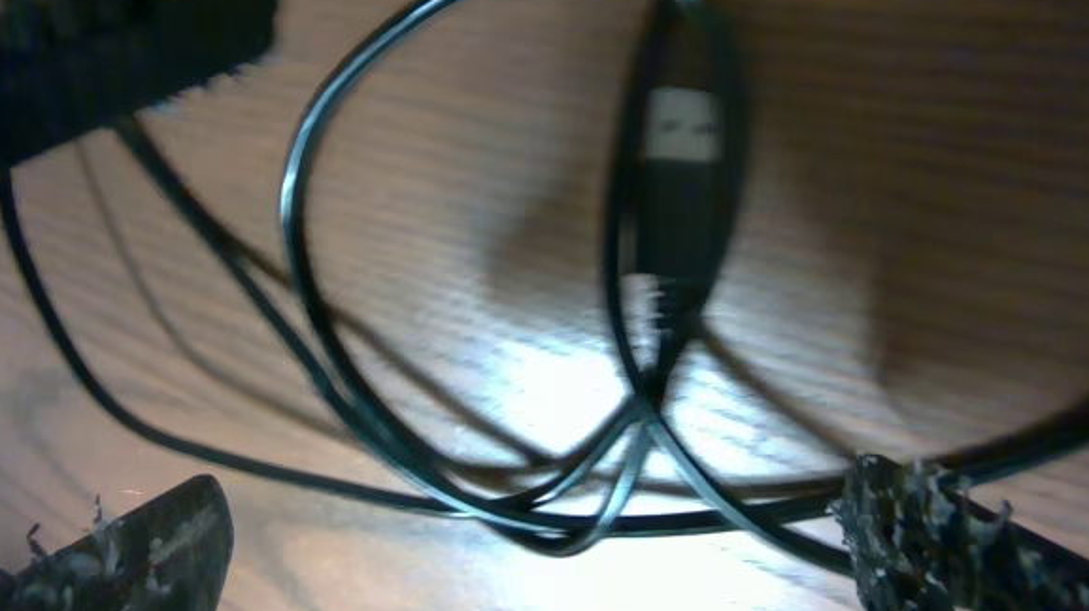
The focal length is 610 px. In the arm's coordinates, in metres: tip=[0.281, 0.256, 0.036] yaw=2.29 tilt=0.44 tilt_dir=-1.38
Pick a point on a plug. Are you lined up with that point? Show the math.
Plug: pixel (680, 132)
Spot straight below the gripper: (597, 424)
Gap right in the image ≈ 0.015 m
Gap up in the image ≈ 0.063 m
Image right, in the arm's axes = (cos(yaw), sin(yaw)) = (cos(2.29), sin(2.29)) = (-0.659, 0.752)
Image up, in the arm's axes = (-sin(yaw), cos(yaw)) = (-0.752, -0.659)
Move = gap right × image right + gap up × image up = 0.015 × (-0.659, 0.752) + 0.063 × (-0.752, -0.659) = (-0.057, -0.030) m
Target = tip + move = (0.281, 0.256) + (-0.057, -0.030) = (0.224, 0.226) m
Length of the move = √((-0.057)² + (-0.030)²) = 0.064 m
Lined up (within 0.02 m)? 0.064 ≥ 0.02, so no
